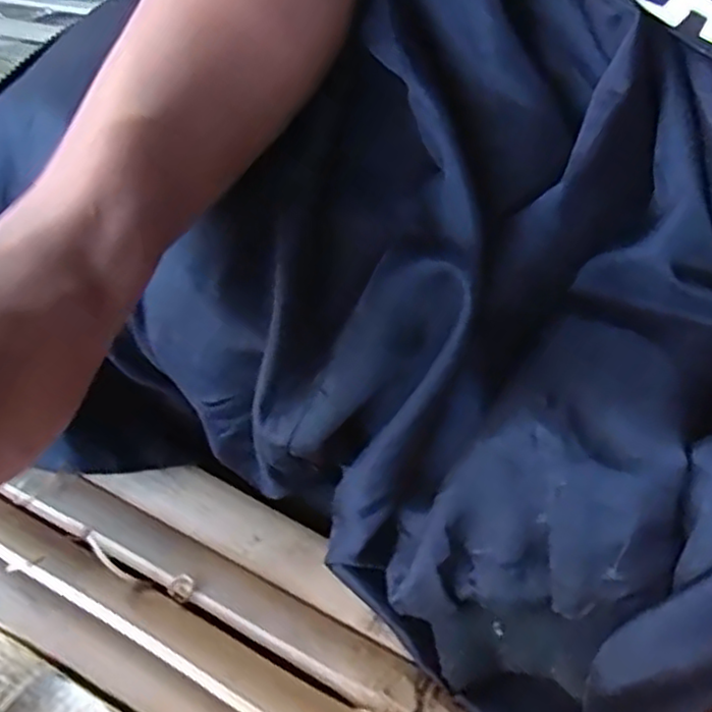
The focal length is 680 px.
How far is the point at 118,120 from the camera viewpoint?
8.81 inches

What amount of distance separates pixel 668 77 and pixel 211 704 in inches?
12.21

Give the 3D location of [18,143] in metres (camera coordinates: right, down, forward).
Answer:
(-0.163, -0.104, 0.325)

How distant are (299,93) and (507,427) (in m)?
0.164

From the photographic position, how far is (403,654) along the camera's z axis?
0.306 metres

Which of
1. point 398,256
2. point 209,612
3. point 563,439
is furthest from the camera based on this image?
point 209,612

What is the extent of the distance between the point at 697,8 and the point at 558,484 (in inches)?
7.46

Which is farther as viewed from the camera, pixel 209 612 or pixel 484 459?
pixel 209 612

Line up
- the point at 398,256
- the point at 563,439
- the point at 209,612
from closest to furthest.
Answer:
the point at 563,439 < the point at 398,256 < the point at 209,612

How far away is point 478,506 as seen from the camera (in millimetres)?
269

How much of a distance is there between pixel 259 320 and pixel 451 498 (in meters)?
0.110

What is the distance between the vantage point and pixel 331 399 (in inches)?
10.99

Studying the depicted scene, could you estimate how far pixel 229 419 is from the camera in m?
0.322

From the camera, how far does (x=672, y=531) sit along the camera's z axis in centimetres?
24.8

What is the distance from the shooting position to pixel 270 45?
10.67 inches

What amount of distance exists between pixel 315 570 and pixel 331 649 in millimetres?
36

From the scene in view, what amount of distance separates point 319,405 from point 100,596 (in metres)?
0.115

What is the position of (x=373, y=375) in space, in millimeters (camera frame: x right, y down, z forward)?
(7, 7, 277)

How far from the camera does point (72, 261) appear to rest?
194mm

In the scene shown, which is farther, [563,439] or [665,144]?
[665,144]

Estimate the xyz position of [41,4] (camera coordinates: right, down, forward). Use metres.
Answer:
(-0.314, -0.351, 0.650)

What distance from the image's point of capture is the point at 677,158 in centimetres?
28.1

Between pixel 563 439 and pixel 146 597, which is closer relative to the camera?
pixel 563 439
